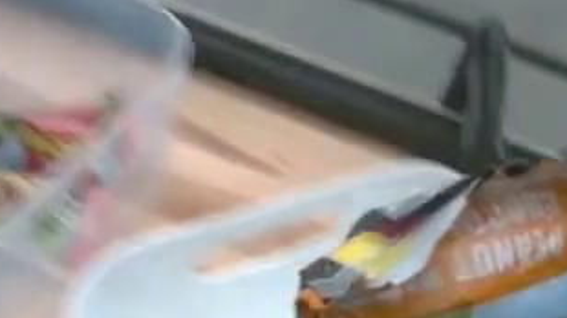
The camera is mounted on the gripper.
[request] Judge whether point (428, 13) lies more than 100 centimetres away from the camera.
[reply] yes
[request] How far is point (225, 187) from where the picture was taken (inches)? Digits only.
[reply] 11.7
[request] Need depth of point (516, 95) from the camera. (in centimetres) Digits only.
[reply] 176.1
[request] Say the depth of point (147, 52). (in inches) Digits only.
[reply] 13.7
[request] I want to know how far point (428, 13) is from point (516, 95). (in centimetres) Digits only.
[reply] 41.3
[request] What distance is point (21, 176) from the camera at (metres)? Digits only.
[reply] 0.250
